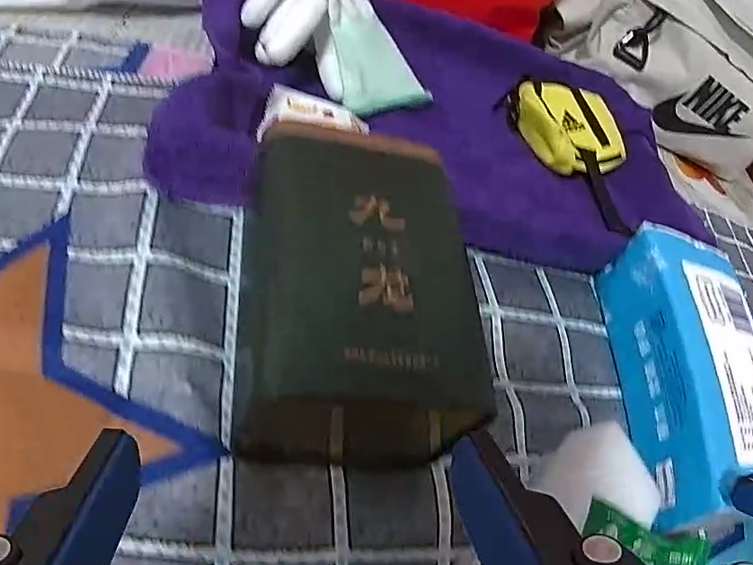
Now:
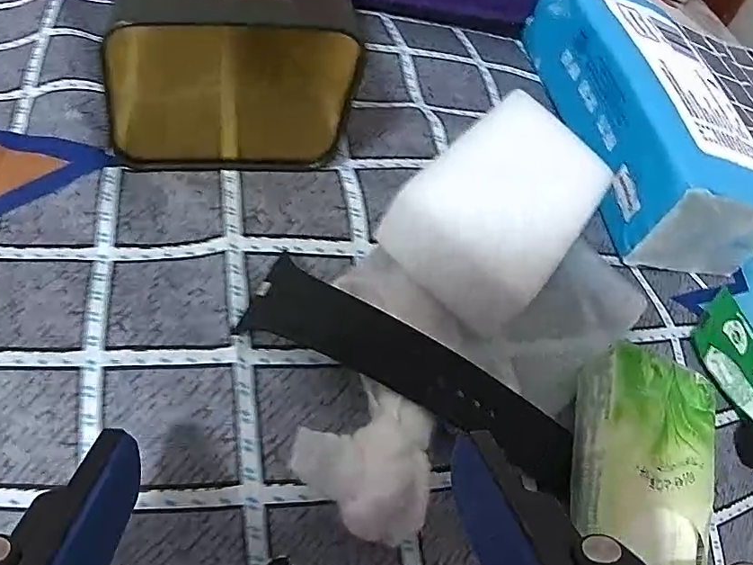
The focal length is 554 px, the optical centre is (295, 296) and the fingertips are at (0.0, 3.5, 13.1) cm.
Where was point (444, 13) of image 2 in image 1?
[532, 256]
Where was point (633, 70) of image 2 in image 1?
[699, 369]
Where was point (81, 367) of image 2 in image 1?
out of view
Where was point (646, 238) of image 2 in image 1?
[673, 530]
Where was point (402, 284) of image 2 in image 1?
out of view
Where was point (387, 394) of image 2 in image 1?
out of view
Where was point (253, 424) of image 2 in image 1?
out of view
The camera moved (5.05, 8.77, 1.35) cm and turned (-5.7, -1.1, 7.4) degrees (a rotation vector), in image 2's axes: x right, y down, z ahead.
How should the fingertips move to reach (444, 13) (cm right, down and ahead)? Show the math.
Same point in image 1: (532, 256)
Lens distortion: too large to triangulate
Depth ≈ 26.4 cm
Right of the camera ≈ 8.0 cm
Down from the camera ≈ -15.3 cm
Offset = (right, down, depth) - fingertips = (8.0, -15.3, 26.4) - (0.0, 3.5, 13.1) = (8.0, -18.8, 13.3) cm
Between the fingers? no
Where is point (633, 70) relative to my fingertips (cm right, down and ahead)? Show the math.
Same point in image 1: (699, 369)
Lens distortion: too large to triangulate
Depth ≈ 19.0 cm
Right of the camera ≈ 14.5 cm
Down from the camera ≈ -9.7 cm
Offset = (right, down, depth) - fingertips = (14.5, -9.7, 19.0) - (0.0, 3.5, 13.1) = (14.5, -13.2, 5.9) cm
Between the fingers? no
